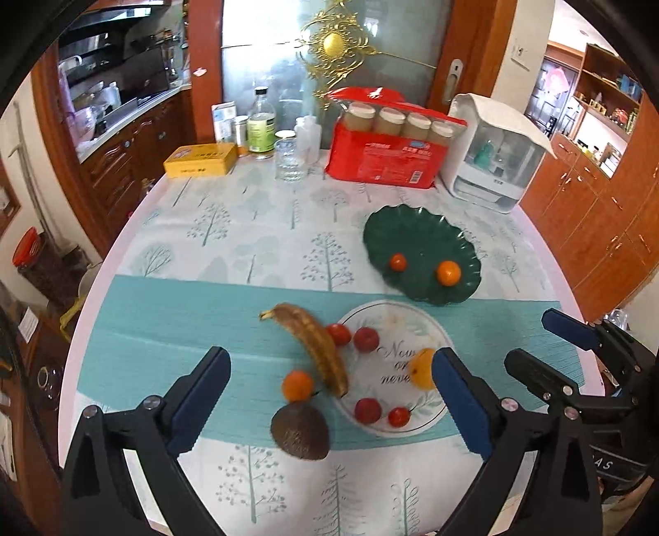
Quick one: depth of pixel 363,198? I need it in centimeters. 54.7 cm
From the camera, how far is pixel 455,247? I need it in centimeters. 47.1 cm
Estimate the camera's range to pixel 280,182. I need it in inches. 21.7 in
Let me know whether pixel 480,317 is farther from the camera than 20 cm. Yes
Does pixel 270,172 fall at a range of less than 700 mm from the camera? Yes
